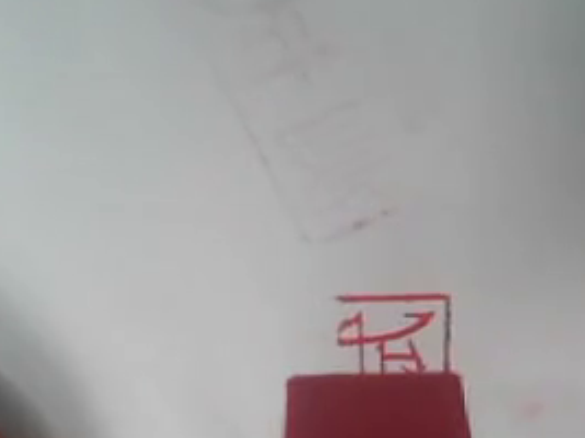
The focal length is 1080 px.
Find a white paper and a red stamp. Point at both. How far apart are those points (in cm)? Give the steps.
White paper: pixel (231, 93), depth ≈ 14.6 cm
Red stamp: pixel (397, 333), depth ≈ 16.0 cm
Gap across the image ≈ 4.0 cm
Depth gap = 16.0 - 14.6 = 1.4 cm
Distance = √(gap across the image² + depth gap²) = √(4.0² + 1.4²) = 4.2 cm
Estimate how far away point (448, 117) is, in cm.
14.6
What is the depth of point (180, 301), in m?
0.16
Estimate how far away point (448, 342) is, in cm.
16.0
